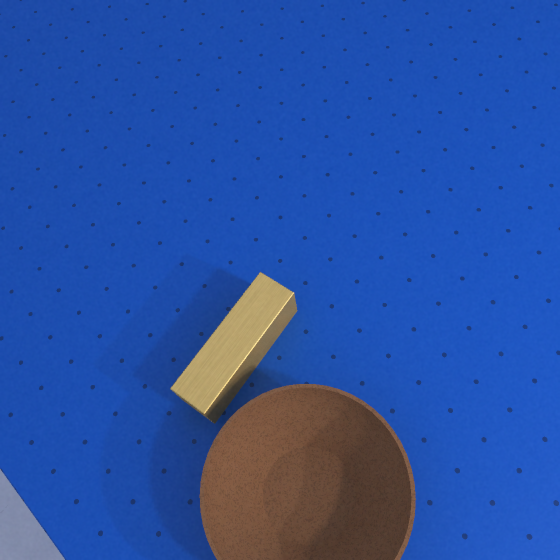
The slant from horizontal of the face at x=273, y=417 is 52 deg.
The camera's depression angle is 65 deg.
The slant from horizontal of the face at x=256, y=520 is 43 deg.
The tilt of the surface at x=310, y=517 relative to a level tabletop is 0 deg.
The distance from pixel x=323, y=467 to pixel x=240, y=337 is 0.150 metres.
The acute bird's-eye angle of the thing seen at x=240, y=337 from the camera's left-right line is 55 deg.
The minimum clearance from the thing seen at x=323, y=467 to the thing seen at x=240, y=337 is 0.025 metres.
